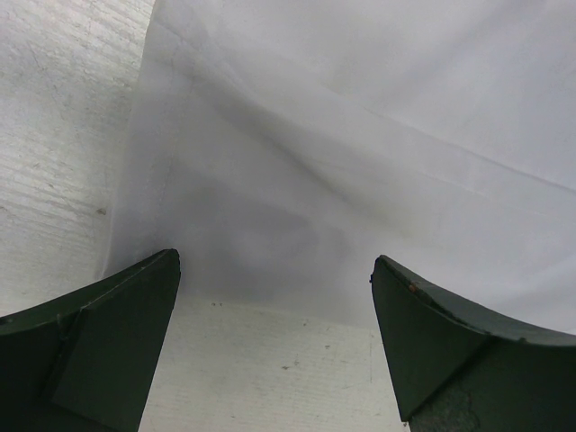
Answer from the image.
How far into the scene is the spot at pixel x=257, y=186, counting from the camera? No need to be exact. Answer in a sentence. In camera coordinates, the spot at pixel x=257, y=186 has a depth of 157mm.
What's the distance from my viewpoint to the spot at pixel x=301, y=42? No need to be exact. Answer in a sentence. From where the picture was taken, the spot at pixel x=301, y=42 is about 142mm away.
i need the depth for the spot at pixel x=544, y=228
No need to be exact. Answer in a sentence. From the look of it, the spot at pixel x=544, y=228 is 220mm from the camera.
Tell me the distance between the camera and the spot at pixel x=129, y=212. No need to be exact. Answer in a sentence. Along the camera's viewing axis, the spot at pixel x=129, y=212 is 144mm out.
i need the depth for the spot at pixel x=379, y=377
No need to be exact. Answer in a sentence. From the lens, the spot at pixel x=379, y=377 is about 222mm away.
